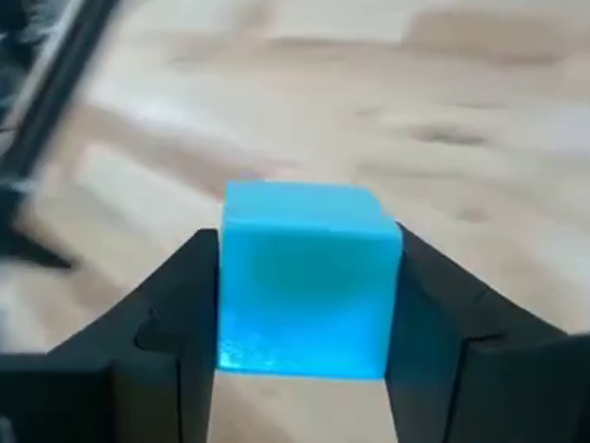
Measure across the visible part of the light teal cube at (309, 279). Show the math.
Physical size ~ 3.8 cm
Opposite edges: (304, 378), (314, 182)
Size in pixels = sqrt((314 - 304)**2 + (378 - 182)**2) = 196 px
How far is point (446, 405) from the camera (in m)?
0.064
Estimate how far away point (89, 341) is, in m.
0.063
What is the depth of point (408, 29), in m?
0.318
